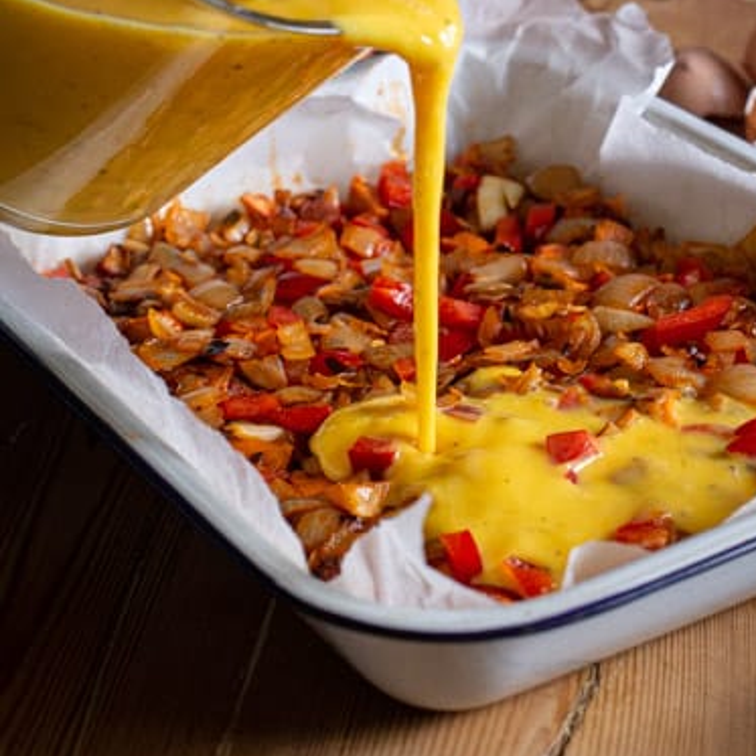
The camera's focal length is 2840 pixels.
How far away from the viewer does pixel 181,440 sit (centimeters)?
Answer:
75 centimeters.
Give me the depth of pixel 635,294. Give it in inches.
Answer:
35 inches.
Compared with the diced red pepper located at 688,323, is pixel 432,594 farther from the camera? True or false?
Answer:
False.
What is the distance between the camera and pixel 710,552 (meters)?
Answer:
0.71 meters.
